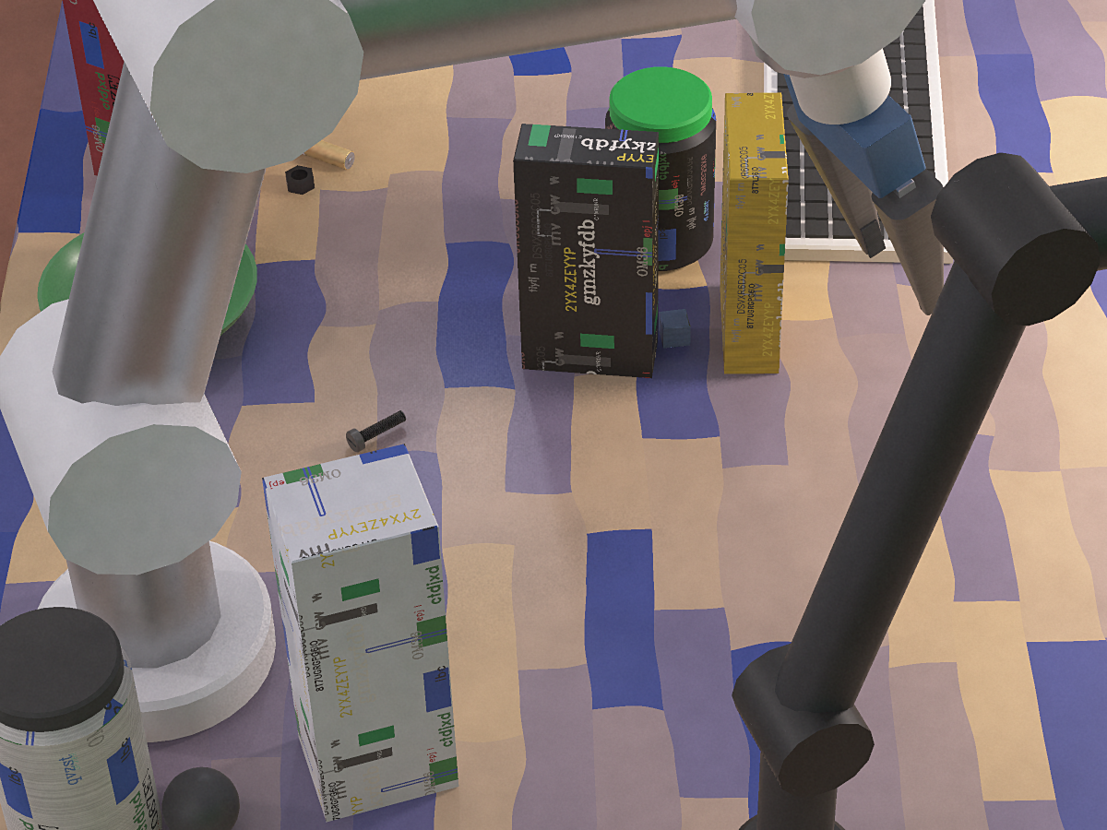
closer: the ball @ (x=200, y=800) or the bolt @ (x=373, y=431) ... The ball.
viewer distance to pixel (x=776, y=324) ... 1.7 metres.
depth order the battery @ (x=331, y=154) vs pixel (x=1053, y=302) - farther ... The battery @ (x=331, y=154).
